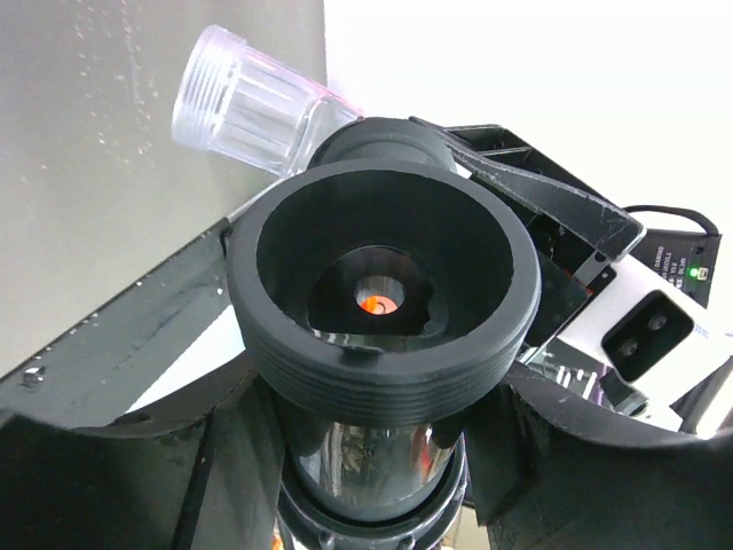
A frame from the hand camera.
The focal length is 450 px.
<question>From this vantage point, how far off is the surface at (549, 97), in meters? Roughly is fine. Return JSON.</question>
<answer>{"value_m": 0.69}</answer>
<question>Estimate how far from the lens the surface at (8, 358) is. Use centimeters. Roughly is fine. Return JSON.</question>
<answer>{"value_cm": 33}</answer>
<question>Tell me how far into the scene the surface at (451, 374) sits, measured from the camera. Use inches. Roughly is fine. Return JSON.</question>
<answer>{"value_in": 3}</answer>
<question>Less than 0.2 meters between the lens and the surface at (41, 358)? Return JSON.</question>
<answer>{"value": false}</answer>
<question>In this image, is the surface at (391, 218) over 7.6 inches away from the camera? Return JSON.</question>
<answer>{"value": false}</answer>
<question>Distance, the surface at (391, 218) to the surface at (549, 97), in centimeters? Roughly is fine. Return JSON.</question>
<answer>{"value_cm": 70}</answer>
